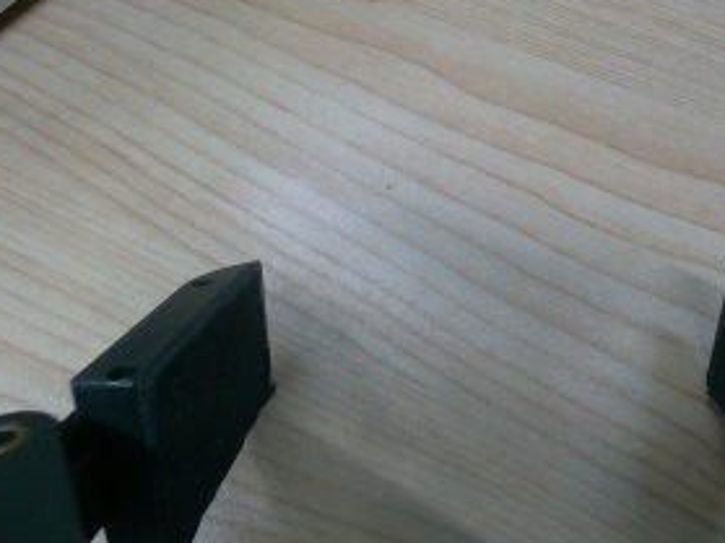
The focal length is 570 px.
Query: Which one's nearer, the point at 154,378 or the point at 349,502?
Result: the point at 154,378
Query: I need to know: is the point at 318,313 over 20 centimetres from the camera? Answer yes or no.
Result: no
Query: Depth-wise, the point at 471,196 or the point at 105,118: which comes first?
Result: the point at 471,196
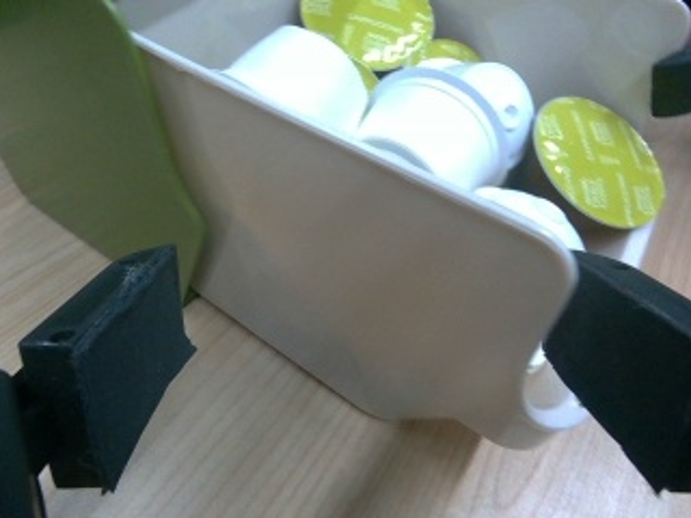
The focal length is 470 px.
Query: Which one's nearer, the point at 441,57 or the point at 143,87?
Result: the point at 143,87
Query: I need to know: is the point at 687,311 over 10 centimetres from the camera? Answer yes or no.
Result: no
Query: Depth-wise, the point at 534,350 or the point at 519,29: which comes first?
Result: the point at 534,350
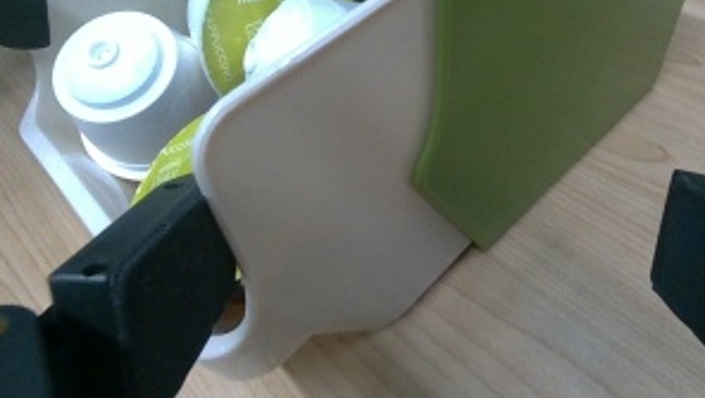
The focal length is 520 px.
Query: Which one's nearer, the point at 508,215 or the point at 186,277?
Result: the point at 186,277
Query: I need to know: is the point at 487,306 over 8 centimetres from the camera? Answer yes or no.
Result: yes
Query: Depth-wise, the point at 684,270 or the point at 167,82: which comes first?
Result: the point at 684,270
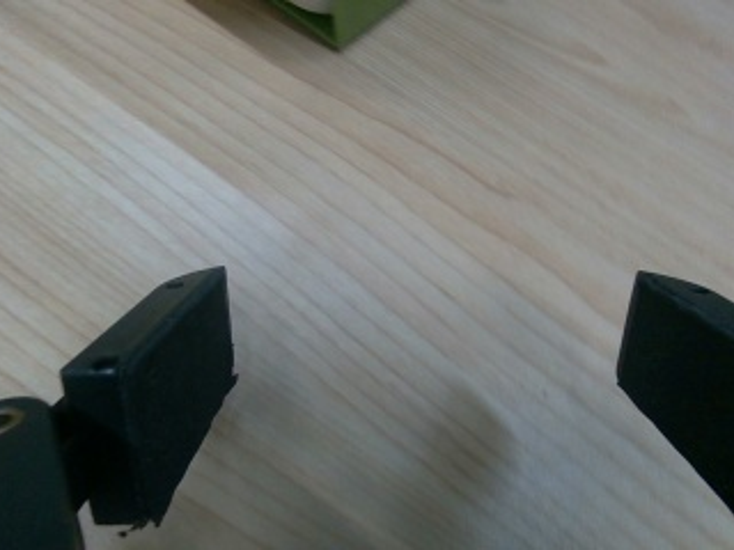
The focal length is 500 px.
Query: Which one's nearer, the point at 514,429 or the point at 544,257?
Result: the point at 514,429
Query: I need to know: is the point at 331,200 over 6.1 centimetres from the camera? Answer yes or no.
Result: yes
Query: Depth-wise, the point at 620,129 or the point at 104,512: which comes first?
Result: the point at 104,512
